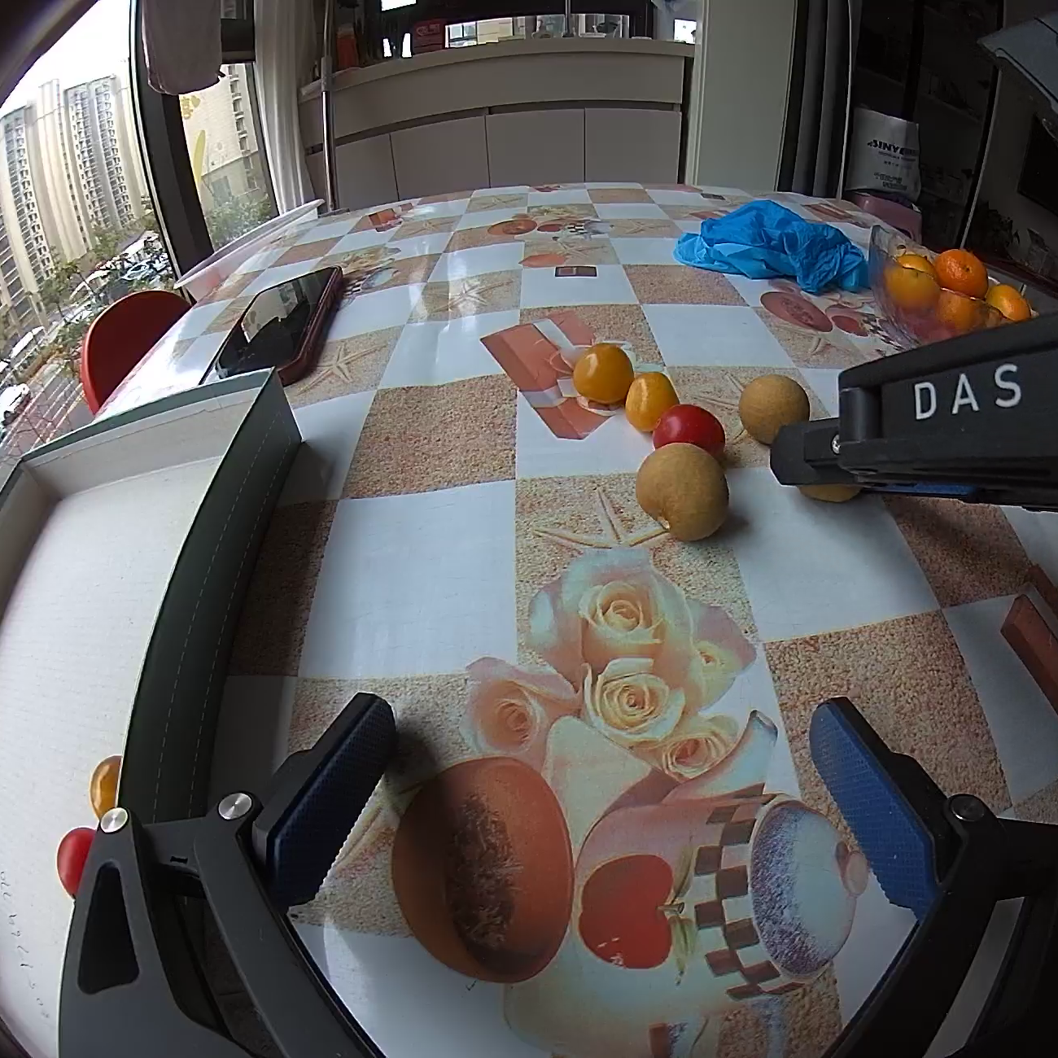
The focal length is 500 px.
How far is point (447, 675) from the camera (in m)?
0.120
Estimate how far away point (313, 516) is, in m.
0.152
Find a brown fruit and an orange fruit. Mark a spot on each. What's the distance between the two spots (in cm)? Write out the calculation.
Brown fruit: at (679, 479), depth ~ 13.3 cm
Orange fruit: at (603, 373), depth ~ 17.6 cm
Gap across the image ~ 5.1 cm
Depth gap = 17.6 - 13.3 = 4.3 cm
Total distance = sqrt(gap across the image**2 + depth gap**2) = sqrt(5.1**2 + 4.3**2) = 6.7 cm
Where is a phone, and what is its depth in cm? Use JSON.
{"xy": [277, 332], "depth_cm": 23.0}
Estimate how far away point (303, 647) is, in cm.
12.3
